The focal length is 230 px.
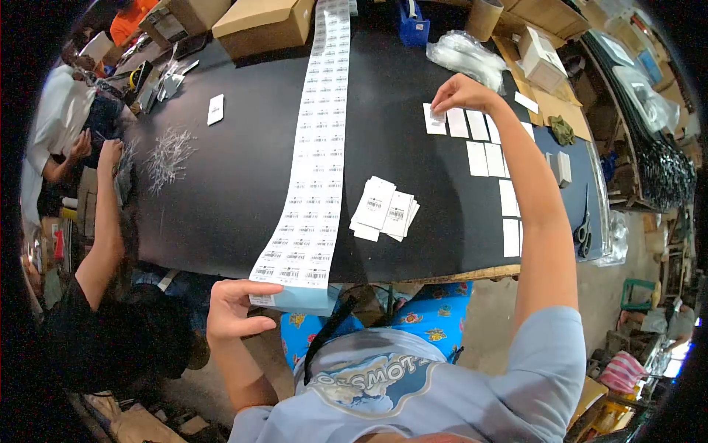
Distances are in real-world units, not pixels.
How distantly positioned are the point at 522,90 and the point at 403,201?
0.486 meters

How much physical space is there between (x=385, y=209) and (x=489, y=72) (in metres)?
0.415

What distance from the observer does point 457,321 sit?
0.467 metres

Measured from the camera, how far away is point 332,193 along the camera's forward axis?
1.230 ft

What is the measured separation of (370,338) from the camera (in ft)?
1.287

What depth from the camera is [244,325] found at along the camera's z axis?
206 mm

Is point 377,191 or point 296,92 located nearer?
point 377,191

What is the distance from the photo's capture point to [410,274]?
375mm

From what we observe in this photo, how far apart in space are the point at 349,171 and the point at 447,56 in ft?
1.222

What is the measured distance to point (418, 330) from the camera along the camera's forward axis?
0.437 metres

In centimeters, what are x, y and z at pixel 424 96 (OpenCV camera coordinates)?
(12.0, -25.5, 41.5)

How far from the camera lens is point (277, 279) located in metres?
0.236

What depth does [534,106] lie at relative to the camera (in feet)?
1.344

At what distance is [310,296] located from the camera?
0.773 feet

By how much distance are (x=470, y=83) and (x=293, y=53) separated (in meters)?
0.427

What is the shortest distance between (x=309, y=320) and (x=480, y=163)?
0.482 meters

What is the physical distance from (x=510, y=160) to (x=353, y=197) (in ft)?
0.879

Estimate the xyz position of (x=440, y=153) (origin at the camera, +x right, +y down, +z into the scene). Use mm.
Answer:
(141, -125, 403)

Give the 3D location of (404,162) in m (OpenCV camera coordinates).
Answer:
(0.068, -0.101, 0.398)
